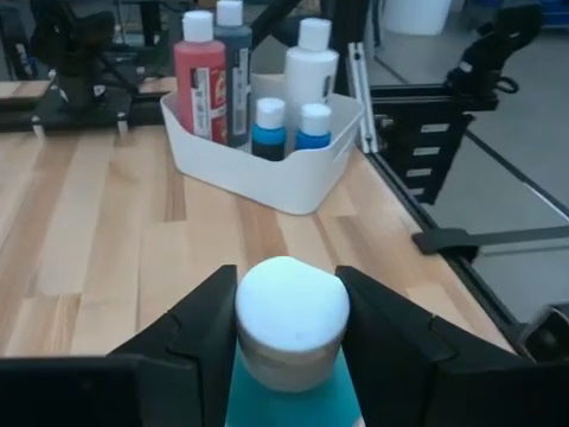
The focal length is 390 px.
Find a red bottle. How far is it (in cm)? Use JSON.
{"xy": [198, 51], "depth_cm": 36.0}
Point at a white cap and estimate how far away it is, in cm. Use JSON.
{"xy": [313, 25], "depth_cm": 34.3}
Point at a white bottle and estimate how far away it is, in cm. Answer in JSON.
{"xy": [311, 58], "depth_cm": 35.1}
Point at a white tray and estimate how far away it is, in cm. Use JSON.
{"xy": [289, 184], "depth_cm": 37.2}
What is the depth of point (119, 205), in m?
0.400
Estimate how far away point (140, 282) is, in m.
0.321
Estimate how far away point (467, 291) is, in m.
0.328
